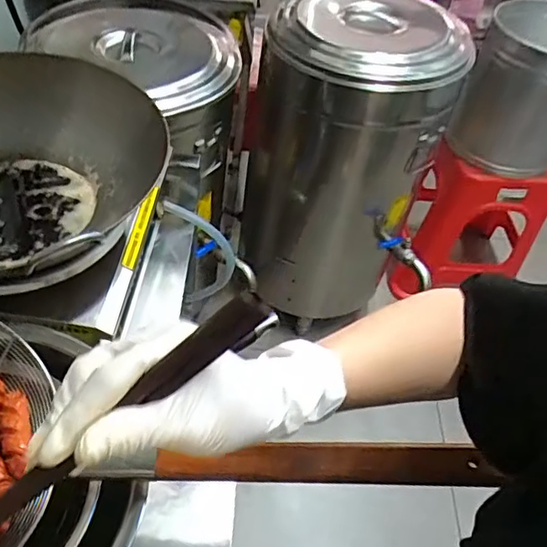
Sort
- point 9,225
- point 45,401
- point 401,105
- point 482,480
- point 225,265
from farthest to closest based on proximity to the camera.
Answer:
point 225,265 > point 401,105 > point 9,225 > point 45,401 > point 482,480

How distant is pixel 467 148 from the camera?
1.472 m

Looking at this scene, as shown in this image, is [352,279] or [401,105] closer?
[401,105]

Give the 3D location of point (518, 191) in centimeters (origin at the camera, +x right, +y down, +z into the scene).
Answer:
(63.6, -20.9, 160.1)

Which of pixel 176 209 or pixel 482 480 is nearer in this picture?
pixel 482 480

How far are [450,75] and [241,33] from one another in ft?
1.731

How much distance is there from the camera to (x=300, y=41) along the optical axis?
1.183m

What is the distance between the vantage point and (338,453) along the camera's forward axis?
1.533ft

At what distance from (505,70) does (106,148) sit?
2.950 ft

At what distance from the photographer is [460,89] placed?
1.231 meters

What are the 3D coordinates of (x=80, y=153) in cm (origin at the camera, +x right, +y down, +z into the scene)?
(-30.4, -18.7, 86.2)

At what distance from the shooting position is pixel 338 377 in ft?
1.101

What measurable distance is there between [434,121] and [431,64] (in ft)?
0.401

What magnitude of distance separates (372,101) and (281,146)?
316 millimetres

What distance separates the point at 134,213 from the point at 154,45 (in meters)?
0.442

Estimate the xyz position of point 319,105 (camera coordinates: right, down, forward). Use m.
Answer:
(0.087, -0.337, 1.193)

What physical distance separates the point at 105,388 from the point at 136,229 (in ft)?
1.858

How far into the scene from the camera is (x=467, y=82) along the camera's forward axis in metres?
1.232

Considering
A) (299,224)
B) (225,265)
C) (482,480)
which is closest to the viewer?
(482,480)

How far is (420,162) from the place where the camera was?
4.327ft

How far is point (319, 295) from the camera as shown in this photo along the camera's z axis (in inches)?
71.60

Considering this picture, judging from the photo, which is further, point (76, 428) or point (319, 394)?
point (319, 394)

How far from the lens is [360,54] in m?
1.146
